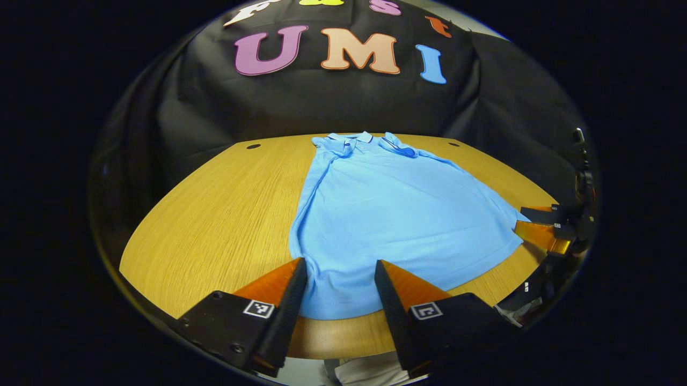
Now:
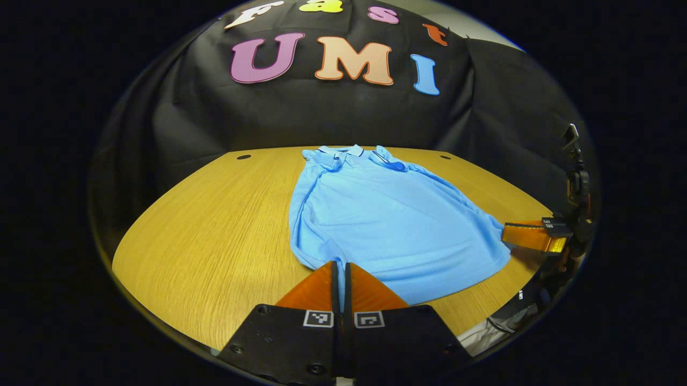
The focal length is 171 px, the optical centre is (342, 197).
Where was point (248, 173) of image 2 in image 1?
[260, 162]
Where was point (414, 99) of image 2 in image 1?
[421, 88]
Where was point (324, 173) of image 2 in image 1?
[336, 159]
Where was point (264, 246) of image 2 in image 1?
[281, 231]
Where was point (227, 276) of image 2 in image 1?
[245, 261]
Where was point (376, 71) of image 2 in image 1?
[382, 60]
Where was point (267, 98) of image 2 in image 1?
[274, 89]
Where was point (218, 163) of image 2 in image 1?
[228, 154]
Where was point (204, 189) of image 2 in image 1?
[216, 179]
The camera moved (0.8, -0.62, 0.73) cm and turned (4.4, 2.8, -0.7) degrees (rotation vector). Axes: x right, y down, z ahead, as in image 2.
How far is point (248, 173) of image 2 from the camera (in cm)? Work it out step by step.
Same point in image 1: (260, 162)
Lens distortion: too large to triangulate
Depth ≈ 38.2 cm
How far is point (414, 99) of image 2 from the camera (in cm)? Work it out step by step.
Same point in image 1: (421, 88)
Lens distortion: too large to triangulate
Depth ≈ 62.6 cm
